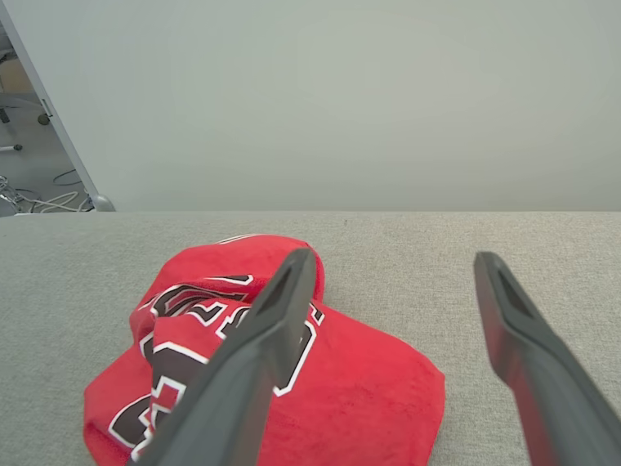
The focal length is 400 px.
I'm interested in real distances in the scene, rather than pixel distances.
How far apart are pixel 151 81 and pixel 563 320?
0.719 m

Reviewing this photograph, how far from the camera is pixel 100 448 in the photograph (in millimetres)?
255

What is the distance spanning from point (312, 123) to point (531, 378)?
2.080ft

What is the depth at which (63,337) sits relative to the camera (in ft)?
1.233

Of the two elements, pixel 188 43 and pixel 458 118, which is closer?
pixel 458 118

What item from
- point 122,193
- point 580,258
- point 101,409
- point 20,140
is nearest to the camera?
point 101,409

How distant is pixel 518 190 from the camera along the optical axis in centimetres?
60.6

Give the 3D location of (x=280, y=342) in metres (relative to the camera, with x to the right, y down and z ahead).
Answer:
(-0.006, 0.023, 0.085)

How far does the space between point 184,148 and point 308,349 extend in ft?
2.145

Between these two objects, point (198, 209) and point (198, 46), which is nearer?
point (198, 46)

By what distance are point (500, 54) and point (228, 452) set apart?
23.07 inches

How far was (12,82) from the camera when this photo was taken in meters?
2.697

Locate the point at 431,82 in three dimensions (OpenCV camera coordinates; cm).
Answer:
(17.6, -21.9, 55.9)

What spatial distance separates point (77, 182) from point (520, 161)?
1719mm

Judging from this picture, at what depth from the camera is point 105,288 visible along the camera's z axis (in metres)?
0.426

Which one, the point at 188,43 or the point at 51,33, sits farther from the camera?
the point at 51,33

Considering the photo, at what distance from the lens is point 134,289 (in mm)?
417

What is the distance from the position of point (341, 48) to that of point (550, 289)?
1.452 feet

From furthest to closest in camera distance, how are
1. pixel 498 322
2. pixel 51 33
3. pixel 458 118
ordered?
1. pixel 51 33
2. pixel 458 118
3. pixel 498 322

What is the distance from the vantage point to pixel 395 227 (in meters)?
0.450

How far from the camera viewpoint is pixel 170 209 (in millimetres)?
902

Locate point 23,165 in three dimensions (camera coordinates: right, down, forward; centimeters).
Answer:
(-130.3, -31.1, 203.5)

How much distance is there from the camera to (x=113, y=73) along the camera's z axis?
0.746 m
